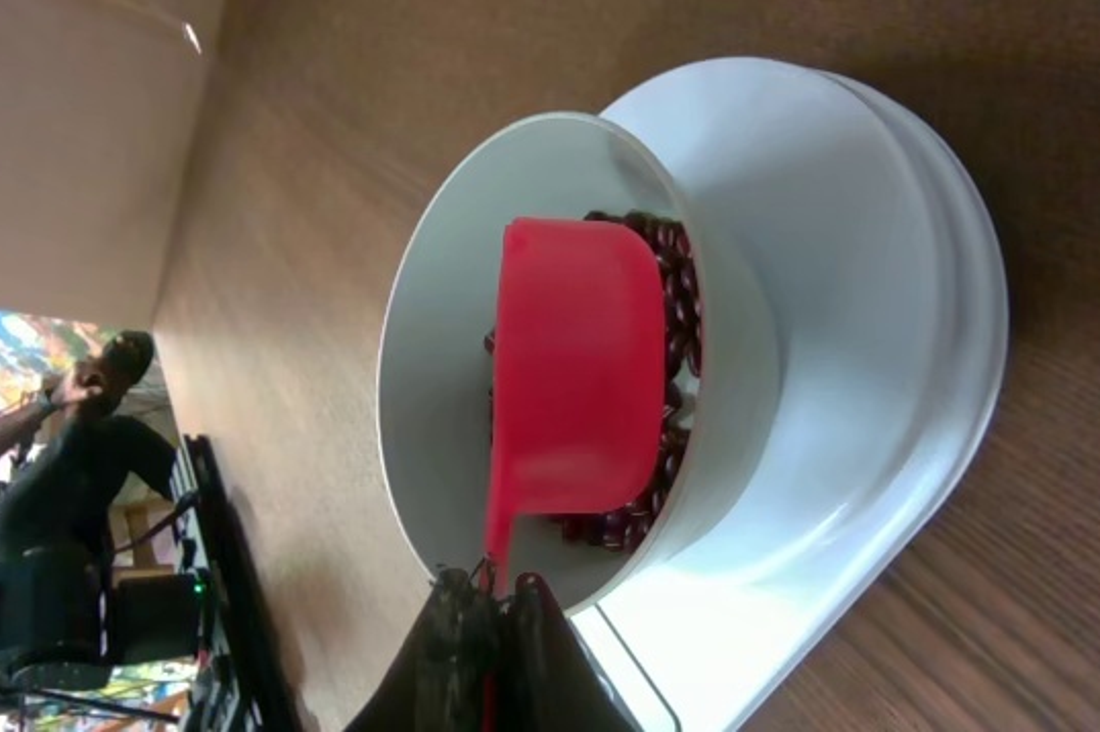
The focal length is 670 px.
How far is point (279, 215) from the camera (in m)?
0.55
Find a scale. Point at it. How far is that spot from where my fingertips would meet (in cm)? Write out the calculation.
Where the fingertips would meet: pixel (502, 607), depth ≈ 9.5 cm
Scale: pixel (825, 180), depth ≈ 14.9 cm
Ahead = object depth − fingertip depth = 14.9 − 9.5 = 5.4 cm
Right of the fingertips ≈ 7.3 cm
Down from the fingertips ≈ -7.6 cm
Distance = √(ahead² + right² + down²) = √(5.4² + 7.3² + (-7.6)²) = 11.8 cm
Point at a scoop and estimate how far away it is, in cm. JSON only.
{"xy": [579, 313], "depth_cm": 10.1}
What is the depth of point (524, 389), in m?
0.10
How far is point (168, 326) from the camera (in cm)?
83.8
